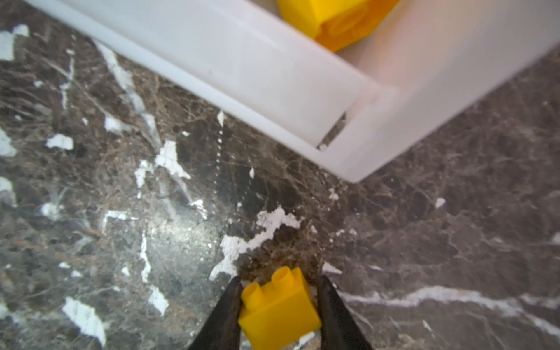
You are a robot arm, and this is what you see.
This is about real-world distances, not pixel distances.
<question>What is the direct line distance between the spot at pixel (469, 316) and the spot at pixel (352, 212)? Answer in a sentence.</question>
<answer>The spot at pixel (469, 316) and the spot at pixel (352, 212) are 8.5 centimeters apart.</answer>
<question>Tell me the distance between the camera and the spot at pixel (469, 316). Tell me briefly.</question>
<answer>The depth of the spot at pixel (469, 316) is 10.3 centimeters.</answer>
<question>What's the range from the camera to the spot at pixel (503, 283)? Answer in a sentence.</question>
<answer>From the viewpoint of this photo, the spot at pixel (503, 283) is 10.1 centimeters away.</answer>
<question>Give me the depth of the spot at pixel (49, 43). Answer in a sentence.</question>
<answer>Looking through the camera, the spot at pixel (49, 43) is about 8.2 centimeters away.</answer>
<question>Could you work out the distance between the spot at pixel (357, 330) and the spot at pixel (503, 283)? Answer in a sentence.</question>
<answer>The spot at pixel (357, 330) and the spot at pixel (503, 283) sit about 9.9 centimeters from each other.</answer>
<question>How far is the spot at pixel (81, 200) away from the spot at pixel (49, 43)? Answer in a sentence.</question>
<answer>The spot at pixel (81, 200) and the spot at pixel (49, 43) sit about 6.3 centimeters from each other.</answer>
